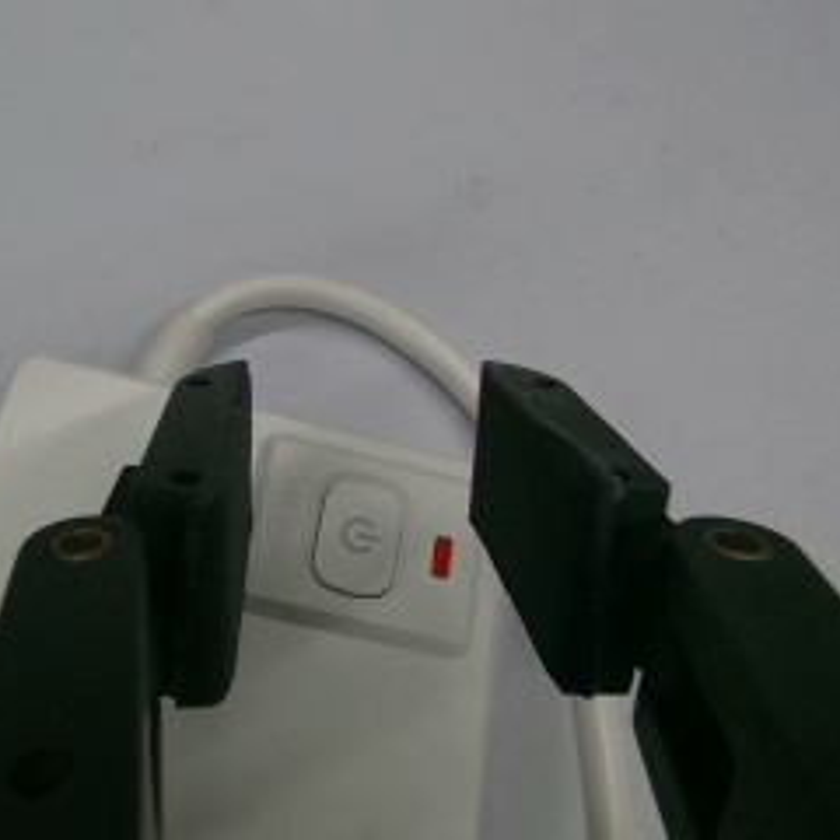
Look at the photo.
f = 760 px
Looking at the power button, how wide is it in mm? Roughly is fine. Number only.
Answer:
12
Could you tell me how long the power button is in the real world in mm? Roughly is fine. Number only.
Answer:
17
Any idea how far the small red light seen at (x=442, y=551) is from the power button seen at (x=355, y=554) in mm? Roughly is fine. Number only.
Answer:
14
